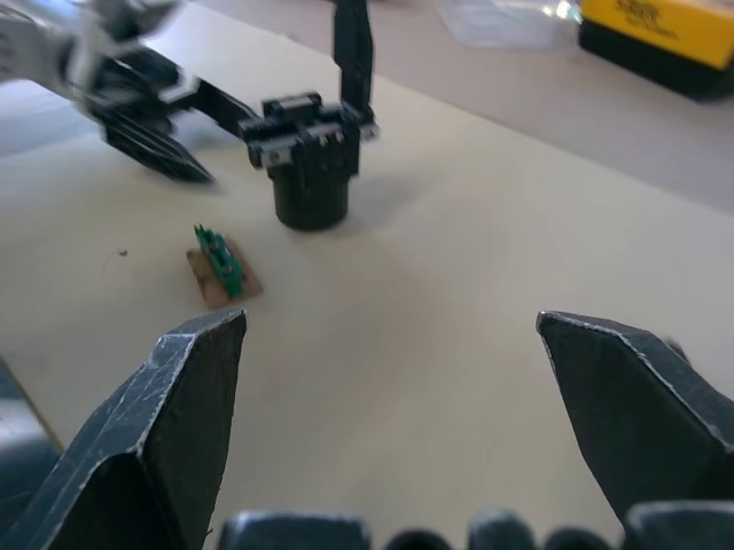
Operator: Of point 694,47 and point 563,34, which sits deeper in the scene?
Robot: Point 563,34.
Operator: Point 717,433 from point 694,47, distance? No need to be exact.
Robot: Approx. 537mm.
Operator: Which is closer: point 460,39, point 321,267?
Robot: Point 321,267.
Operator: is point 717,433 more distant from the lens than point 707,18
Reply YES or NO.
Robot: NO.
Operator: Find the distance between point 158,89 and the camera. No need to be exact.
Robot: Approx. 323mm.
